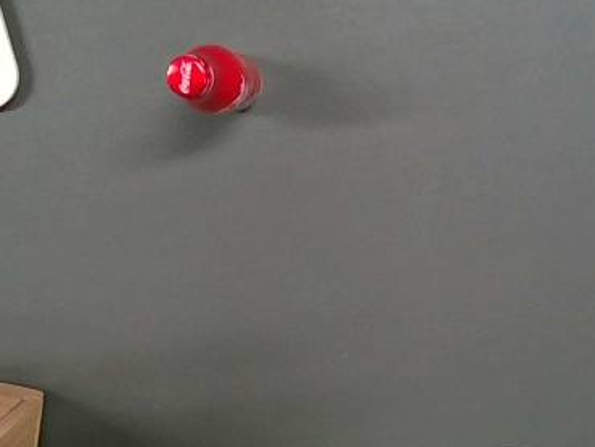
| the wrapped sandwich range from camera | Not in this picture |
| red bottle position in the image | [213, 79] |
